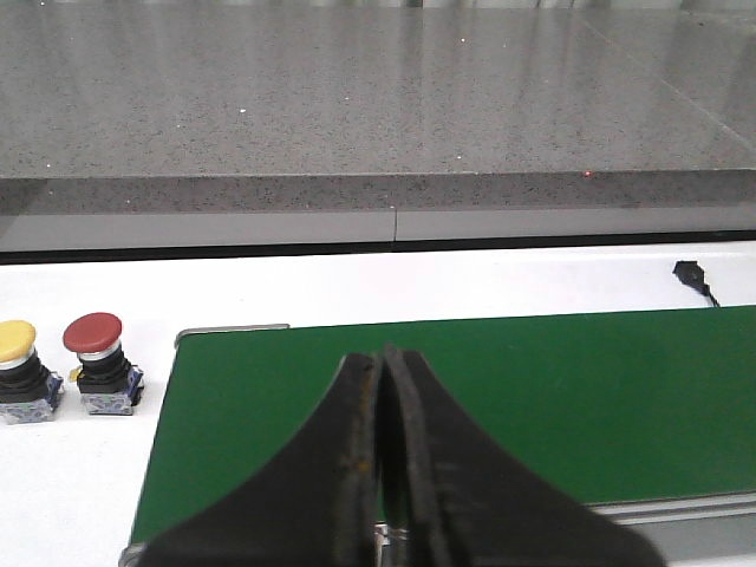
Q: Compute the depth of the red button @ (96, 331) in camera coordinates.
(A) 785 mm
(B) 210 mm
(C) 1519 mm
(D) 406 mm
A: D
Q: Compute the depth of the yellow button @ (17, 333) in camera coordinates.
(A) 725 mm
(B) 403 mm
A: B
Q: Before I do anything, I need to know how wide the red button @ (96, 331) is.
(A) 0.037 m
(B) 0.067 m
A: A
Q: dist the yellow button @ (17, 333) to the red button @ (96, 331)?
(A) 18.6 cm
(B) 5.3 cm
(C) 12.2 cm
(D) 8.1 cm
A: B
